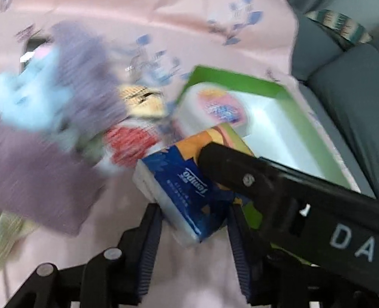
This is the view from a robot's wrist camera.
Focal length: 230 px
**Question:** What's the depth to the light blue plush at (21, 97)?
**Answer:** 16.1 cm

**Question:** Compare the depth of the purple knit cloth at (19, 177) and the spot at (237, 241). Which is farther?
**Answer:** The purple knit cloth at (19, 177)

**Question:** please estimate depth for the spot at (217, 39)
**Answer:** 57.4 cm

